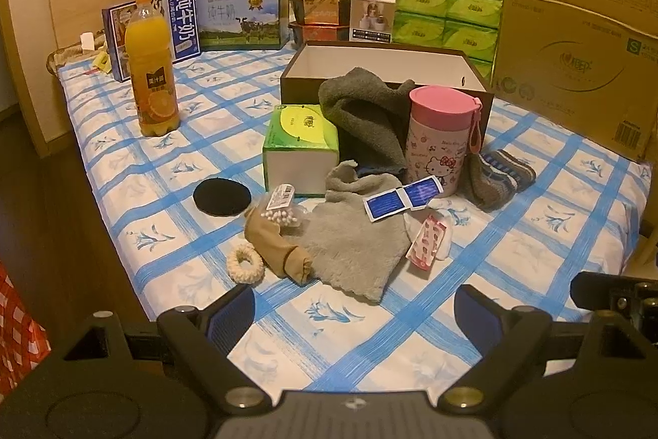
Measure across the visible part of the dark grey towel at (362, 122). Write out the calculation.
Real span ≈ 13.8 cm
Endpoints: (358, 164), (369, 71)
Apparent span = √((369 − 358)² + (164 − 71)²) = 94 px
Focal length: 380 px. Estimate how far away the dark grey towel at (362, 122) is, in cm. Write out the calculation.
Distance from the camera = focal length × real span / apparent span = 380 × 13.8 / 94 = 55.8 cm
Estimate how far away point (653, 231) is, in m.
0.912
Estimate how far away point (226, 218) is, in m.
0.471
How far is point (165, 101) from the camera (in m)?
0.624
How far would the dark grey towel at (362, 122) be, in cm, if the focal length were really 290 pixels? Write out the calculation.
Distance from the camera = focal length × real span / apparent span = 290 × 13.8 / 94 = 42.6 cm
